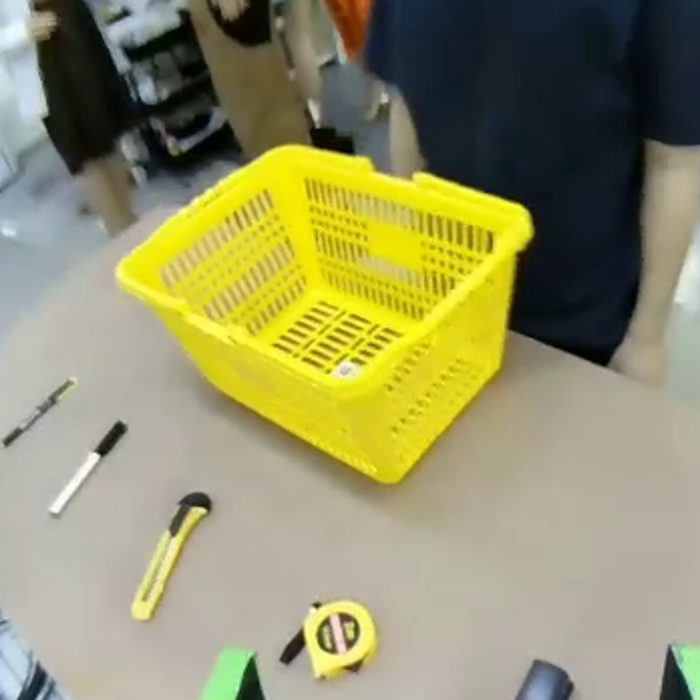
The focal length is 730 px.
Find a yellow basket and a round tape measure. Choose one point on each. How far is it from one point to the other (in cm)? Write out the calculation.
Yellow basket: pixel (328, 304), depth ≈ 87.1 cm
Round tape measure: pixel (340, 636), depth ≈ 58.5 cm
Gap across the image ≈ 33.2 cm
Depth gap = 87.1 - 58.5 = 28.6 cm
Total distance = √(gap across the image² + depth gap²) = √(33.2² + 28.6²) = 43.8 cm
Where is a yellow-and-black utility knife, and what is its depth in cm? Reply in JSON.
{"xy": [171, 558], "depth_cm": 67.0}
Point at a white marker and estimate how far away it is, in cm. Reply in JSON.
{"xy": [87, 469], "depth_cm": 76.3}
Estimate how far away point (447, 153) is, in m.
0.845
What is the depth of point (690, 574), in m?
0.597
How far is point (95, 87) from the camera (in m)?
1.908
